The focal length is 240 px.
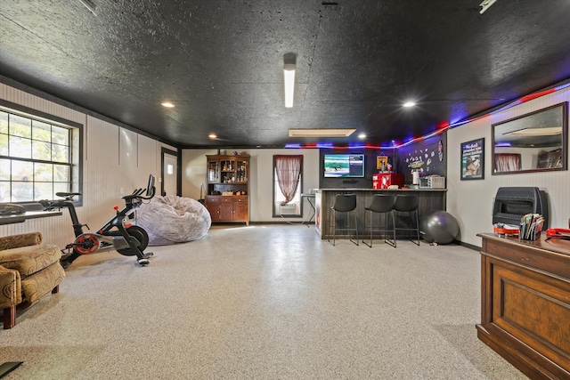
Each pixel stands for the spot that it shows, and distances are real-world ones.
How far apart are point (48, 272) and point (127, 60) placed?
2.33m

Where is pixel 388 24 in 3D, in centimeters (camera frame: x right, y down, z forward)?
(87, -139, 203)

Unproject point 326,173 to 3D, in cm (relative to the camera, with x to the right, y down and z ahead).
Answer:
(137, -53, 802)

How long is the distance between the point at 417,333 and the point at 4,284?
330 cm

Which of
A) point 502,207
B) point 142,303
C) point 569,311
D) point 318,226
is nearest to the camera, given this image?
point 569,311

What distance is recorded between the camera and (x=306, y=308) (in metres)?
2.29

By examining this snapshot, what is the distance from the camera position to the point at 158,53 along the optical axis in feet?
8.14

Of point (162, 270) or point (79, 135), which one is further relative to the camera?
point (79, 135)

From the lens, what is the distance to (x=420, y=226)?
17.2 feet

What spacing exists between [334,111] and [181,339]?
3.99 meters

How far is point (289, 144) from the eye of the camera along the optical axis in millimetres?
7652

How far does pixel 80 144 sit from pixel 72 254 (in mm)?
2006

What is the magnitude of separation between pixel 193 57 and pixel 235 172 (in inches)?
211

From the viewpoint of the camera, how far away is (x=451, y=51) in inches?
95.2

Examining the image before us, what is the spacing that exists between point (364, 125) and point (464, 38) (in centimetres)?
312

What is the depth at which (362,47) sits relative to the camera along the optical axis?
7.75 feet

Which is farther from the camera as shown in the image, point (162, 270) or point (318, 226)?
point (318, 226)

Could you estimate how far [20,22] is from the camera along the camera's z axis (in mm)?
2035

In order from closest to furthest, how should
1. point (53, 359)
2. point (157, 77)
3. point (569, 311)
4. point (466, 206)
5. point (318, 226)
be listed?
point (569, 311) → point (53, 359) → point (157, 77) → point (466, 206) → point (318, 226)

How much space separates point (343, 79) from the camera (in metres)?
3.08

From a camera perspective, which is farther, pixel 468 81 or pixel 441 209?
pixel 441 209

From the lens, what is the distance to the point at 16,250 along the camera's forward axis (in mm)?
2318

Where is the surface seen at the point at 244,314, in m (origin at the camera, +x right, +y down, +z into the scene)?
(-0.36, 1.12, 2.17)
